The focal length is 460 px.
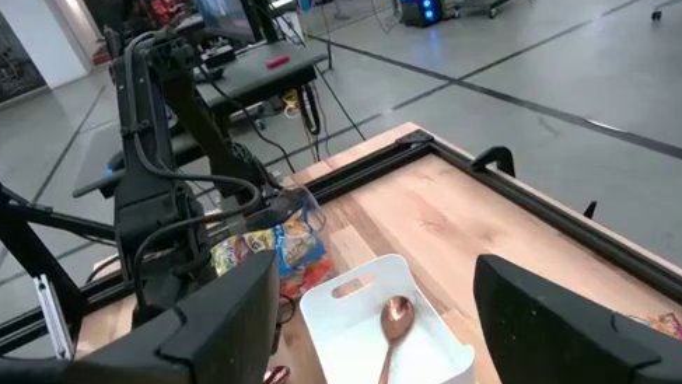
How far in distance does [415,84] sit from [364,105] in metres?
0.466

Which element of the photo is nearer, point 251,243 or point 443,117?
point 251,243

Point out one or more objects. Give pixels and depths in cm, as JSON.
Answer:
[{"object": "copper-coloured spoon", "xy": [394, 338], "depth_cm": 54.6}]

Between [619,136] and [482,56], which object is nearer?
[619,136]

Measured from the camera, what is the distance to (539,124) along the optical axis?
2638 millimetres

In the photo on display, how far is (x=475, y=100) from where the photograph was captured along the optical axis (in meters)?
3.145

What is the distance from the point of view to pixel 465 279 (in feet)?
1.998

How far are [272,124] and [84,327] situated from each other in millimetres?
3011

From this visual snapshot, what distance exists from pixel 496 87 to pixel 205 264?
10.333 feet

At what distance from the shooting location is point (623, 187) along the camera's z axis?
6.530 ft

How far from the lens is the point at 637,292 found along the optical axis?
516mm

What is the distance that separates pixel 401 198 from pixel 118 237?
51.5 centimetres

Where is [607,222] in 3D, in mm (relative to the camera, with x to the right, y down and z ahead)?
(1082, 123, 1851)

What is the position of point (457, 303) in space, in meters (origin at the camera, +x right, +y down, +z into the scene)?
(0.148, 0.142, 0.580)

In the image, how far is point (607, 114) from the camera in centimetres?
252.7

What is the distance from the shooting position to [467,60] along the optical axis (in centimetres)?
380.2

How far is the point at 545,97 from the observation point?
289.3 centimetres
